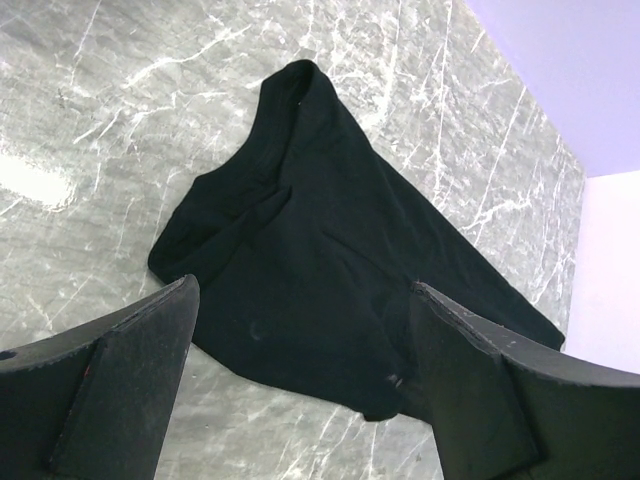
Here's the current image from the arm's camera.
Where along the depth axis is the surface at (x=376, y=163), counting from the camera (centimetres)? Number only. 42.1
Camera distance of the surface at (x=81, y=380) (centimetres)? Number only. 7.8
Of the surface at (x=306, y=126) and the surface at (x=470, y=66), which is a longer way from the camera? surface at (x=470, y=66)
